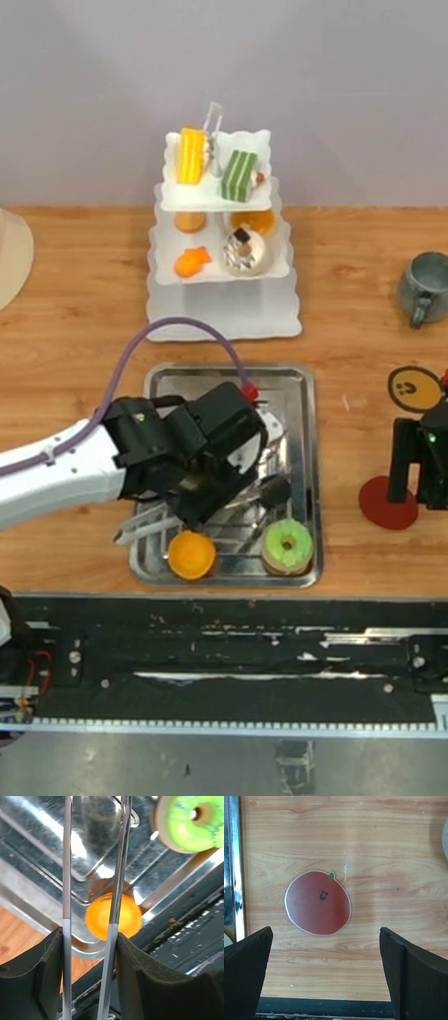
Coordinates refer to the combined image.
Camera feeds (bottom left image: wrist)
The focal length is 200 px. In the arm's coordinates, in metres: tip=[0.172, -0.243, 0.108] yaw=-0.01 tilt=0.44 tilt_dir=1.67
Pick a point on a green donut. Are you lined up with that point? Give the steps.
Green donut: pixel (202, 816)
Going straight down, the gripper lands at: (95, 898)
Error right in the image ≈ 0.092 m
Error up in the image ≈ 0.082 m
Image right, in the arm's axes = (cos(yaw), sin(yaw)) = (cos(-0.01), sin(-0.01)) = (1.000, -0.010)
Image up, in the arm's axes = (-sin(yaw), cos(yaw)) = (0.010, 1.000)
Move = error right × image right + error up × image up = 0.092 × (1.000, -0.010) + 0.082 × (0.010, 1.000) = (0.093, 0.081) m
Target = tip + move = (0.172, -0.243) + (0.093, 0.081) = (0.265, -0.162) m
Distance to move = √(0.093² + 0.081²) = 0.123 m
Lined up (within 0.02 m)? 0.123 ≥ 0.02, so no
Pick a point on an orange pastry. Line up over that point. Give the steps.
Orange pastry: pixel (129, 918)
Going straight down, the gripper lands at: (95, 898)
Error right in the image ≈ 0.038 m
Error up in the image ≈ -0.023 m
Image right, in the arm's axes = (cos(yaw), sin(yaw)) = (cos(-0.01), sin(-0.01)) = (1.000, -0.010)
Image up, in the arm's axes = (-sin(yaw), cos(yaw)) = (0.010, 1.000)
Move = error right × image right + error up × image up = 0.038 × (1.000, -0.010) + (-0.023) × (0.010, 1.000) = (0.038, -0.023) m
Target = tip + move = (0.172, -0.243) + (0.038, -0.023) = (0.210, -0.266) m
Distance to move = √(0.038² + (-0.023)²) = 0.044 m
Lined up already (within 0.02 m)? 0.044 ≥ 0.02, so no
